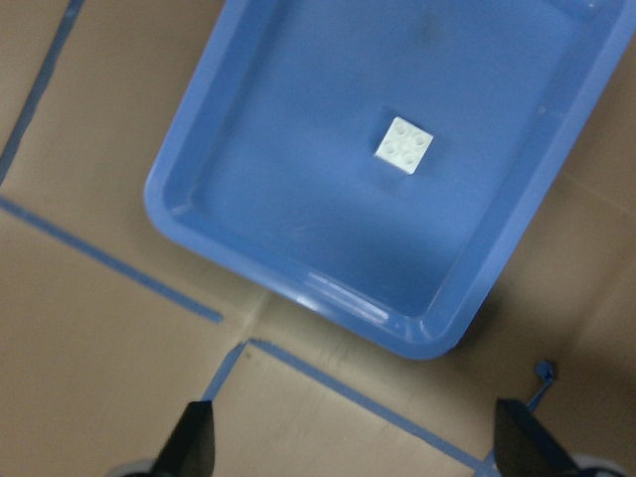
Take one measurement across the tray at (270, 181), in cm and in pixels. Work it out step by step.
Physical size ≈ 27.2 cm
Opposite edges: (215, 26), (545, 192)
Size in the image = √((545 - 215)² + (192 - 26)²) = 369 px
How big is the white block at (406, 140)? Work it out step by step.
Physical size ≈ 3.5 cm
Opposite edges: (393, 165), (415, 125)
Size in the image = √((415 - 393)² + (165 - 125)²) = 46 px
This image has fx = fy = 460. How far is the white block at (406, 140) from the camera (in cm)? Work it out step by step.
Distance = focal length · physical size / size in the image = 460 · 3.5 / 46 = 35.0 cm
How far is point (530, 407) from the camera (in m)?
0.405
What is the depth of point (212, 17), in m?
0.372
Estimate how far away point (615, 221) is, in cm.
38.1
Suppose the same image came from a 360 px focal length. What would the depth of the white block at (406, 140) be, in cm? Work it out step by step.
Distance = focal length · physical size / size in the image = 360 · 3.5 / 46 = 27.4 cm
